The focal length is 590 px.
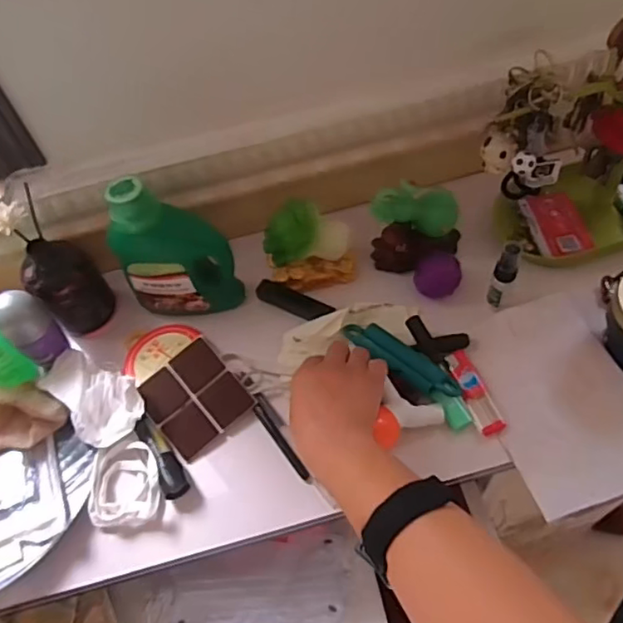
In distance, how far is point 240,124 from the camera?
0.626m

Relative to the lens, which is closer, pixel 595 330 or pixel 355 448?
pixel 355 448

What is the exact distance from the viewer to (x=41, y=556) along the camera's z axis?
1.631ft

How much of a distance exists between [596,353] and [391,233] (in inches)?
8.97

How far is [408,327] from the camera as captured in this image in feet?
1.870

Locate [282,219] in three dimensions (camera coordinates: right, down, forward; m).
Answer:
(-0.029, -0.089, 0.572)

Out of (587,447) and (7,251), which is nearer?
(587,447)

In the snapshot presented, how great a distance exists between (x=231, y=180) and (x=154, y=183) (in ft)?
0.250

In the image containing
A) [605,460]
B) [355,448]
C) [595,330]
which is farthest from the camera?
[595,330]

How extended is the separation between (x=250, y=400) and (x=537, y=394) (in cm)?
26.7

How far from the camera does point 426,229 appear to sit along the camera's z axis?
0.607 meters

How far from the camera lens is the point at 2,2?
469 mm

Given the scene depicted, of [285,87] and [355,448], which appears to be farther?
[285,87]

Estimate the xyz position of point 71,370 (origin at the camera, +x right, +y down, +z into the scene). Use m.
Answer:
(-0.231, 0.057, 0.567)

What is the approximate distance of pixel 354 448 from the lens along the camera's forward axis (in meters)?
0.432

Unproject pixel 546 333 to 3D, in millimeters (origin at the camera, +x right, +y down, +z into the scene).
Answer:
(227, 21, 568)

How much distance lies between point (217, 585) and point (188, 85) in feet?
1.656

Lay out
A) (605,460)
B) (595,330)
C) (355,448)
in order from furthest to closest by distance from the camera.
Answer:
1. (595,330)
2. (605,460)
3. (355,448)

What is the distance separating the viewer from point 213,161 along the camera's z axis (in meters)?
0.596

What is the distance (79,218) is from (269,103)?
0.230 metres

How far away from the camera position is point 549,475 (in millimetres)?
503

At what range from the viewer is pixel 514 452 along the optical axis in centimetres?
51.9

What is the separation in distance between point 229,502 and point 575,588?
111.0 centimetres
